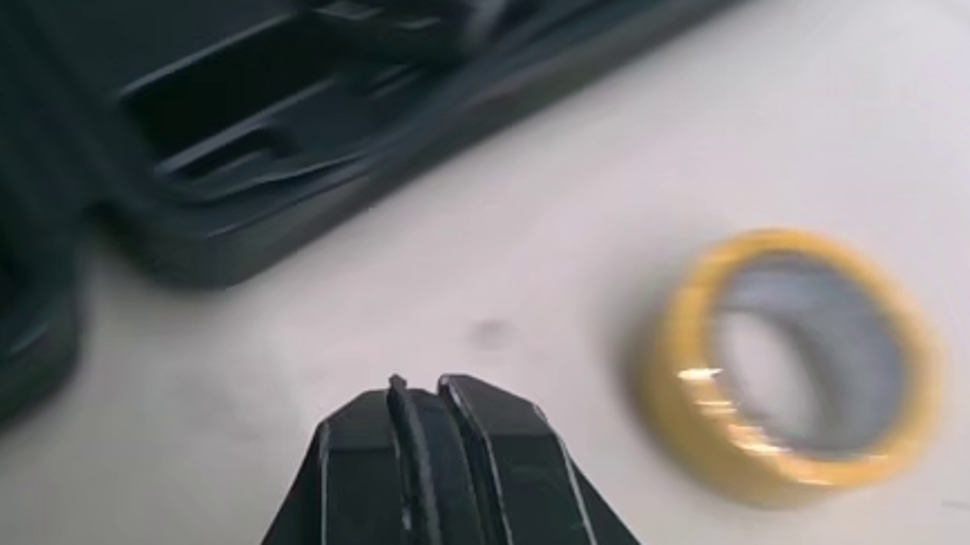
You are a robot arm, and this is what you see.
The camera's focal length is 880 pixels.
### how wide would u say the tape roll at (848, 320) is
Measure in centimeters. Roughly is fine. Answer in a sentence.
It measures about 4 centimetres.

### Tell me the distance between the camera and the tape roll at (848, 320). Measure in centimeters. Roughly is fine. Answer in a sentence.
It's roughly 14 centimetres from the lens.

